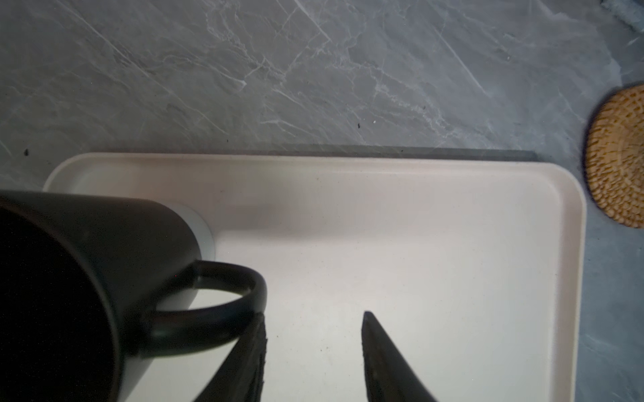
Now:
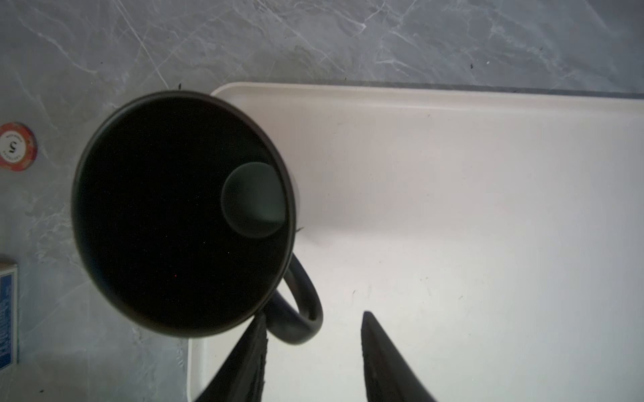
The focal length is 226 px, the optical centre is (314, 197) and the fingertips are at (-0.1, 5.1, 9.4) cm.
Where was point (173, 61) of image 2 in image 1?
[15, 122]
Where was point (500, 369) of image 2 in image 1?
out of view
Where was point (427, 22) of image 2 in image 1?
[311, 80]
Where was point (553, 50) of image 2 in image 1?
[435, 109]
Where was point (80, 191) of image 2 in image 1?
out of view
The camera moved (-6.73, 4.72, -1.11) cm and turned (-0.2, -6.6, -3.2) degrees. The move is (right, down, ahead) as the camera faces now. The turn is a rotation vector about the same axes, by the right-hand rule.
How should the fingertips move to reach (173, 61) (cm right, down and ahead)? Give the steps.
In image 1: (15, 122)
Lens distortion: small
Corrected for the turn = (15, 122) rotated by (0.2, 6.6, 3.2) degrees = (81, 117)
Disparity in x = 81 - 173 = -92 px
Pixels from centre = 81 - 314 = -233 px
Depth = (focal length * move right - pixels from centre * move ahead) / disparity = (226 * (-6.73) - (-233) * (-1.11)) / (-92) = (-1520.98 - 258.63) / (-92) = -1779.61 / (-92) = 19.3 cm
Right of the camera: about -12.0 cm
Down from the camera: about -10.9 cm
Offset = (right, down, depth) - fingertips = (-12.0, -10.9, 19.3) - (-0.1, 5.1, 9.4) = (-11.9, -16.0, 9.9) cm
Between the fingers? no
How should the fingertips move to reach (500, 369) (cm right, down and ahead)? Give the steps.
In image 1: out of view, so can't triangulate
Depth by eye: about 18.2 cm
Right of the camera: about 15.1 cm
Down from the camera: about 13.0 cm
Offset = (right, down, depth) - fingertips = (15.1, 13.0, 18.2) - (-0.1, 5.1, 9.4) = (15.2, 7.9, 8.8) cm
Between the fingers? no
